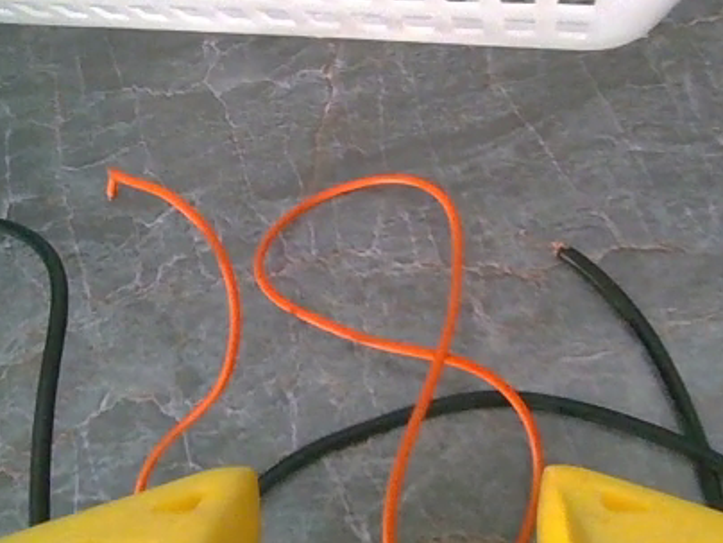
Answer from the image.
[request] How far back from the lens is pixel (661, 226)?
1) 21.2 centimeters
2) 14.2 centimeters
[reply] 2) 14.2 centimeters
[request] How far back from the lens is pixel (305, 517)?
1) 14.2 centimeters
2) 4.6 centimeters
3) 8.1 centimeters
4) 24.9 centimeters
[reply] 1) 14.2 centimeters
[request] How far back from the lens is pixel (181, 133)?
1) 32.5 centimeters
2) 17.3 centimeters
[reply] 2) 17.3 centimeters
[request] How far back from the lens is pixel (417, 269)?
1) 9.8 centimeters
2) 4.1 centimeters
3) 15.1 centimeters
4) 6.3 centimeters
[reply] 3) 15.1 centimeters
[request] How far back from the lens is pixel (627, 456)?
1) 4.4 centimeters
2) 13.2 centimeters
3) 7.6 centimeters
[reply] 2) 13.2 centimeters
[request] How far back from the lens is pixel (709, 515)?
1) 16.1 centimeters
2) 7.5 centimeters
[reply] 2) 7.5 centimeters
